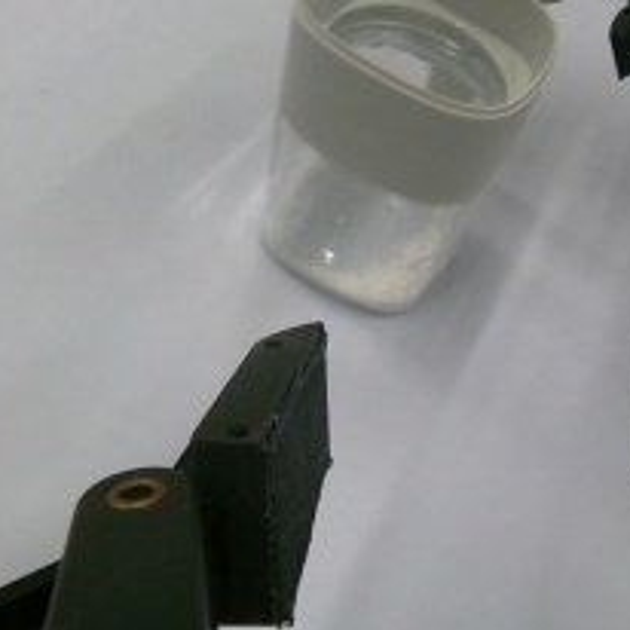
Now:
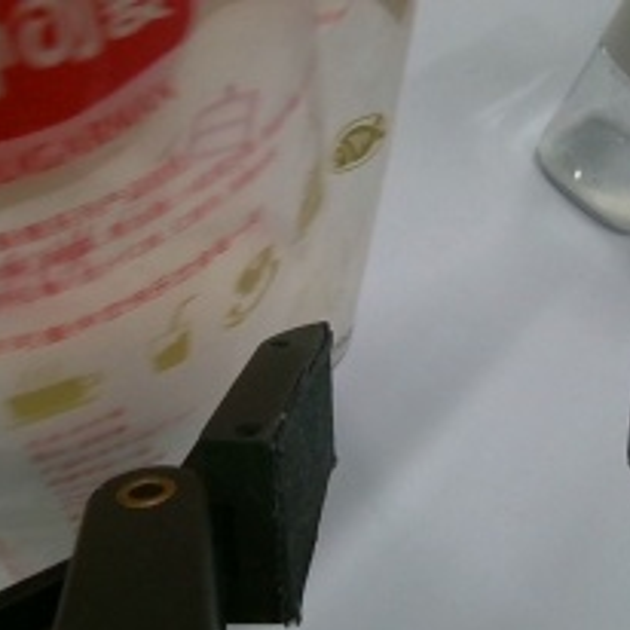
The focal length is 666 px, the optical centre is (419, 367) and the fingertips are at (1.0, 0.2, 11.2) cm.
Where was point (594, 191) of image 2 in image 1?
[340, 273]
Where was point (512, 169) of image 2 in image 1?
[233, 264]
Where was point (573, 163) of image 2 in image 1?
[308, 245]
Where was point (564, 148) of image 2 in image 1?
[287, 232]
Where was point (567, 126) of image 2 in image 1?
[283, 208]
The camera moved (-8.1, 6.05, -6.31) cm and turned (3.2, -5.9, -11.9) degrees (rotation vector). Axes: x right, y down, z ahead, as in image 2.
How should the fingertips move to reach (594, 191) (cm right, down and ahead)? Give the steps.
Match in image 1: (340, 273)
Lens distortion: small
With the camera's turn undone = (340, 273) rotated by (-3.2, 5.9, 11.9) degrees = (426, 304)
Disparity in x = 426 − 594 = -168 px
Pixels from centre = 426 − 419 = 7 px
Depth = (focal length × move right − pixels from centre × move ahead) ÷ disparity = (666 × (-8.1) − 7 × (-6.31)) ÷ (-168) = (-5394.6 − (-44.17)) ÷ (-168) = -5350.43 ÷ (-168) = 31.8 cm
Right of the camera = (x − centre x) × depth ÷ focal length = (594 − 419) × 31.8 ÷ 666 = 8.4 cm
Down from the camera = (y − centre y) × depth ÷ focal length = (191 − 367) × 31.8 ÷ 666 = -8.4 cm
From the fingertips = (right, down, depth) − fingertips = (8.4, -8.4, 31.8) − (1.0, 0.2, 11.2) = (7.4, -8.6, 20.6) cm
Between the fingers? no
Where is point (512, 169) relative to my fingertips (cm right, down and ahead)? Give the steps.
Match in image 1: (233, 264)
Lens distortion: small
With the camera's turn undone = (233, 264) rotated by (-3.2, 5.9, 11.9) degrees = (326, 275)
Disparity in x = 326 − 512 = -186 px
Pixels from centre = 326 − 419 = -93 px
Depth = (focal length × move right − pixels from centre × move ahead) ÷ disparity = (666 × (-8.1) − (-93) × (-6.31)) ÷ (-186) = (-5394.6 − 586.83) ÷ (-186) = -5981.43 ÷ (-186) = 32.2 cm
Right of the camera = (x − centre x) × depth ÷ focal length = (512 − 419) × 32.2 ÷ 666 = 4.5 cm
Down from the camera = (y − centre y) × depth ÷ focal length = (169 − 367) × 32.2 ÷ 666 = -9.6 cm
From the fingertips = (right, down, depth) − fingertips = (4.5, -9.6, 32.2) − (1.0, 0.2, 11.2) = (3.5, -9.8, 21.0) cm
Between the fingers? no
